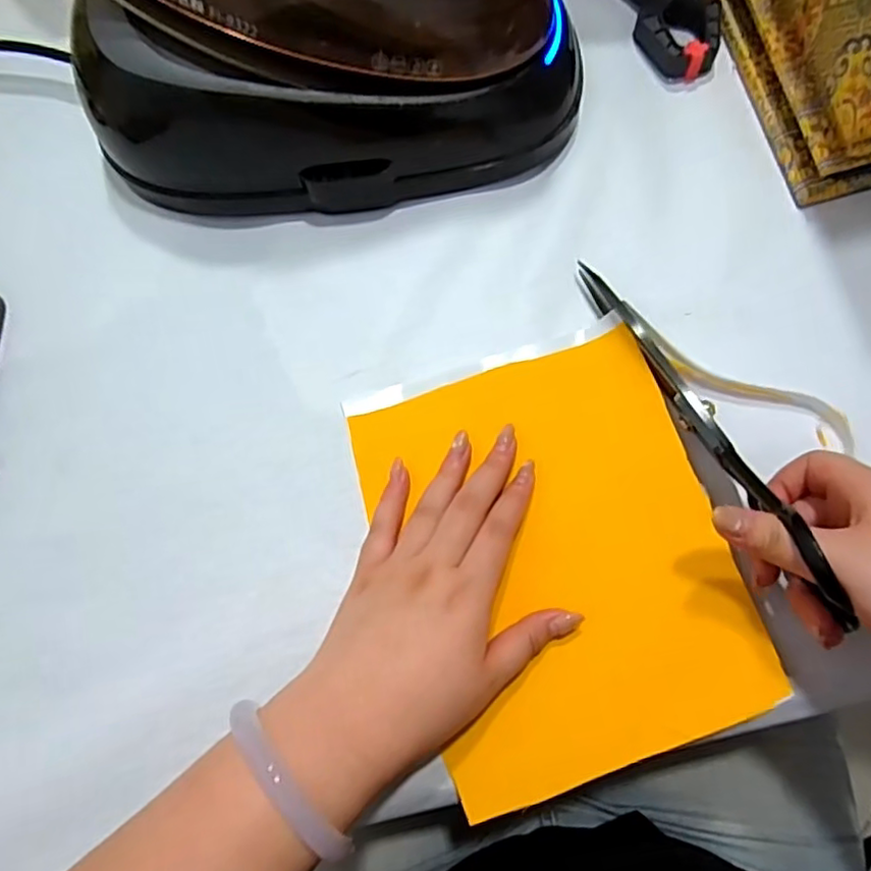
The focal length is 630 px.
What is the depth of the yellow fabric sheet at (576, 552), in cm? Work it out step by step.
Endpoints: (478, 372), (635, 764)
Real size: about 24.4 cm
Size in the image = sqrt((635 - 478)^2 + (764 - 372)^2) = 422 px
Distance = focal length * real size / size in the image = 630 * 24.4 / 422 = 36.4 cm
